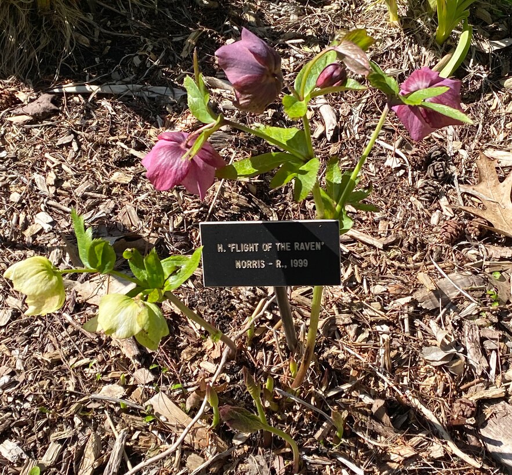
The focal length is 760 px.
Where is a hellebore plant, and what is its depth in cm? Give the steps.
Location: (296, 145)
Edge pixels: (151, 179), (429, 69)
Span in pixels = √((429 − 151)² + (179 − 69)²) = 299 px
True span ≈ 19.2 cm
Distance = focal length × true span ÷ span in pixels = 760 × 19.2 ÷ 299 = 48.8 cm
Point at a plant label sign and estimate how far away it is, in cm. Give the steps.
Location: (271, 253)
Edge pixels: (203, 254), (338, 252)
Span in pixels = √((338 − 203)² + (254 − 252)²) = 135 px
True span ≈ 9.4 cm
Distance = focal length × true span ÷ span in pixels = 760 × 9.4 ÷ 135 = 52.9 cm
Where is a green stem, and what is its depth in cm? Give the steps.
Location: (361, 163)
Edge pixels: (336, 215), (388, 107)
Span in pixels = √((388 − 336)² + (215 − 107)²) = 120 px
True span ≈ 8.1 cm
Distance = focal length × true span ÷ span in pixels = 760 × 8.1 ÷ 120 = 51.3 cm
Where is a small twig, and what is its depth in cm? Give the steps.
Location: (421, 409)
Edge pixels: (344, 345), (479, 467)
Span in pixels = √((479 − 344)² + (467 − 345)²) = 182 px
True span ≈ 15.2 cm
Distance = focal length × true span ÷ span in pixels = 760 × 15.2 ÷ 182 = 63.5 cm
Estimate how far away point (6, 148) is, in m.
0.766
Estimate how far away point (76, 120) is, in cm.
78.2
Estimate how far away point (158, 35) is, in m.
0.839
